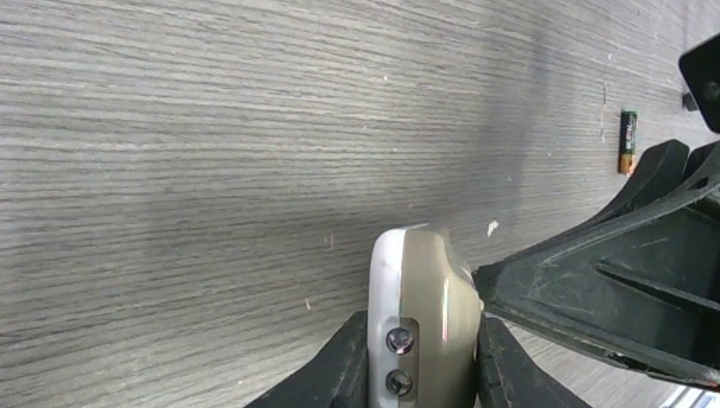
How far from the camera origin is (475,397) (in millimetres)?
114

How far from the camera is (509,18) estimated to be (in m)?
0.283

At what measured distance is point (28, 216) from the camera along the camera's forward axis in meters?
0.139

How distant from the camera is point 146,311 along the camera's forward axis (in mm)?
159

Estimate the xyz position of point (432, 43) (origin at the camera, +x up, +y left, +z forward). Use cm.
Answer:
(6.3, -2.9, 24.2)

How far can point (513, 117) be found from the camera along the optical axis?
11.45 inches

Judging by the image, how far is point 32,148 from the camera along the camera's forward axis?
14.0 centimetres

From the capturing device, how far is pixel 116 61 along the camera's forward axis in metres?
0.153

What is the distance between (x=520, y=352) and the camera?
0.111 metres

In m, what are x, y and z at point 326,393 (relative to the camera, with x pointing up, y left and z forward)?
(-0.030, 0.005, 0.093)

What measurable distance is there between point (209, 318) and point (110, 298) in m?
0.029

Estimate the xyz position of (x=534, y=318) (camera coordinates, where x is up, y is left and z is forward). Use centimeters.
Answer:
(-3.7, -5.7, 18.8)

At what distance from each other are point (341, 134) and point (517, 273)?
7.5 cm

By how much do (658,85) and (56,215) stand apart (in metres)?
0.439

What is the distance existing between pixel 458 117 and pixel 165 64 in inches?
5.17

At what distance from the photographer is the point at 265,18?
7.22 inches

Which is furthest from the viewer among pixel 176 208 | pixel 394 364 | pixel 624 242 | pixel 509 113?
pixel 509 113

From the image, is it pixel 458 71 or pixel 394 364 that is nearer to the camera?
pixel 394 364

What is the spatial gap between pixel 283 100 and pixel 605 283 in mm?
118

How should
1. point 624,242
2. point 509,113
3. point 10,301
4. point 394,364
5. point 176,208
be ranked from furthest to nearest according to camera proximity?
point 509,113, point 624,242, point 176,208, point 10,301, point 394,364

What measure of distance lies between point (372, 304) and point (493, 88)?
0.619 feet

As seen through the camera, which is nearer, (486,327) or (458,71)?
(486,327)

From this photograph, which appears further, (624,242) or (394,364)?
(624,242)
